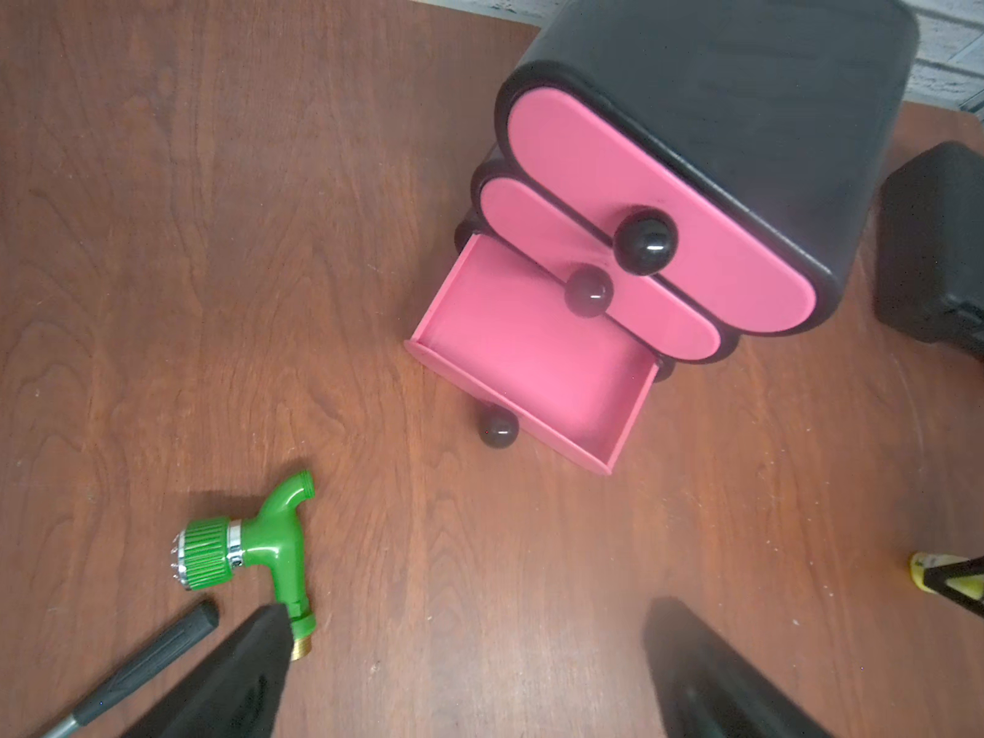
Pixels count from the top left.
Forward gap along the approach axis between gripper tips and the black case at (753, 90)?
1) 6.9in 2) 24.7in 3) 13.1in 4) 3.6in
1) 6.9in
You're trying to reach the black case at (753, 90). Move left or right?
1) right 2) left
1) right
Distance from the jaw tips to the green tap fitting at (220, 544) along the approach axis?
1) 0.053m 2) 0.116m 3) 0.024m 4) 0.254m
2) 0.116m
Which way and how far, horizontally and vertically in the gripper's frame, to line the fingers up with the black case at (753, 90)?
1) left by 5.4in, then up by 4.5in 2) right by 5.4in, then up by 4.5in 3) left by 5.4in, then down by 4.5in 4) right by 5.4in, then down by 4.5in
2) right by 5.4in, then up by 4.5in
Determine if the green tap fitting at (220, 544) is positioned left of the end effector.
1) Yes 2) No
1) Yes
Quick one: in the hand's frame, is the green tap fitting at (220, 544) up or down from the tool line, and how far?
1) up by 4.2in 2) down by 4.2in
2) down by 4.2in
